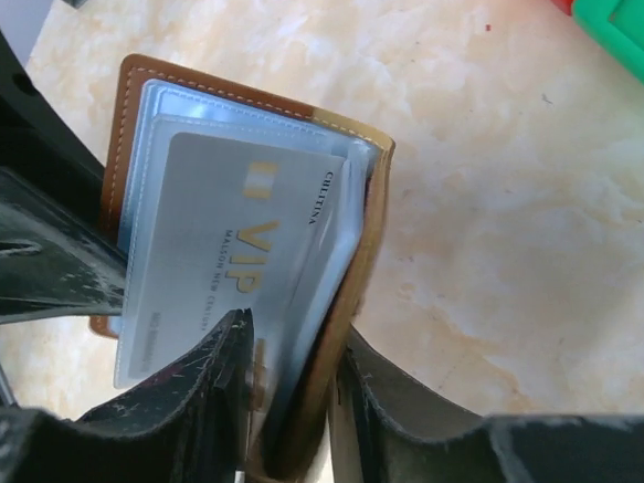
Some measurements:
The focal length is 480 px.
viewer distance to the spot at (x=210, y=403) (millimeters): 81
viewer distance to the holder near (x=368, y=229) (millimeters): 116
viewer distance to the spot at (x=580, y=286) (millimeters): 179
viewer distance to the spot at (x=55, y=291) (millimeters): 143
